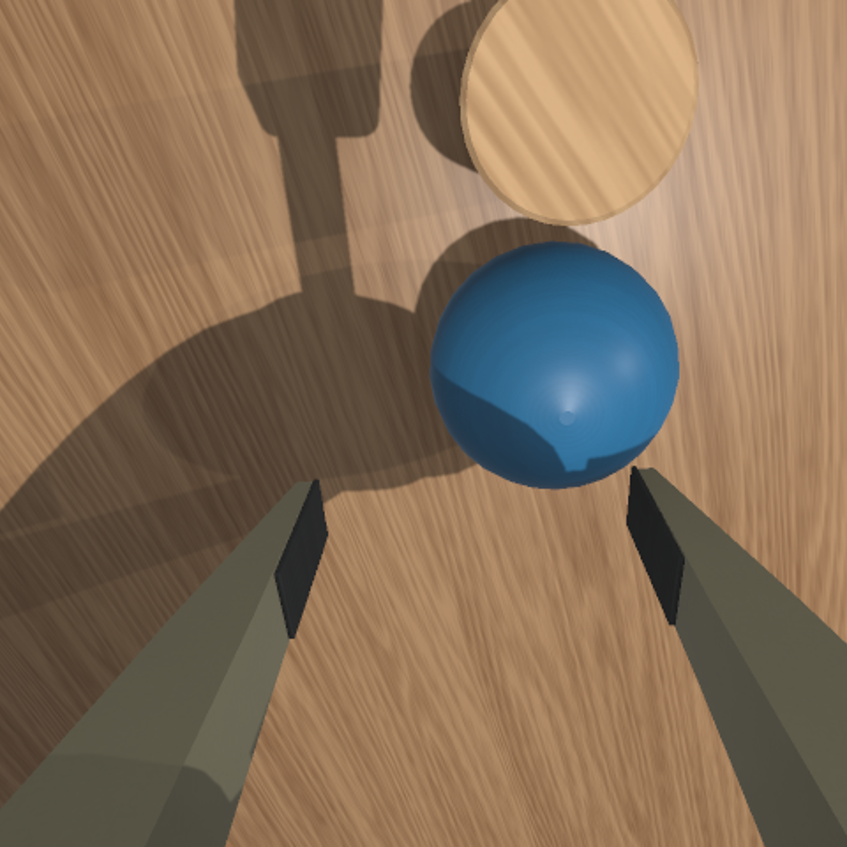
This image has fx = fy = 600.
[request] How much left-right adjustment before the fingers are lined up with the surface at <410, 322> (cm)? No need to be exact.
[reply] 2 cm to the left.
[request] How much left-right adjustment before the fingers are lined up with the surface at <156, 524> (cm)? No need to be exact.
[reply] 12 cm to the left.
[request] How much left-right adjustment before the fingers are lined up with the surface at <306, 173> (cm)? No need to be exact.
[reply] 5 cm to the left.
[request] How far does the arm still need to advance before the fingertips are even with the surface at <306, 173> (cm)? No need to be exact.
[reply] 6 cm.
